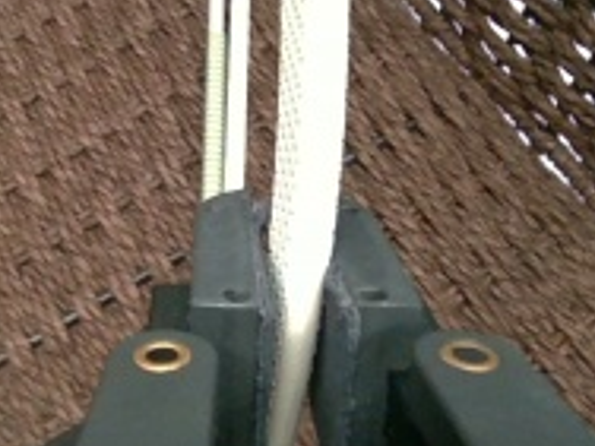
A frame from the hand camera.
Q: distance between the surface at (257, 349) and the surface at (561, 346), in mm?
145 millimeters
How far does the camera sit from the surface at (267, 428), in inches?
3.4 inches
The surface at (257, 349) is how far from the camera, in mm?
78 millimeters
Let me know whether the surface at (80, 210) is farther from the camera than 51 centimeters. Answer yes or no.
no
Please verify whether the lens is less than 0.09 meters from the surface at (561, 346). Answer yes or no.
no
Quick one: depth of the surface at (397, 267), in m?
0.088 meters
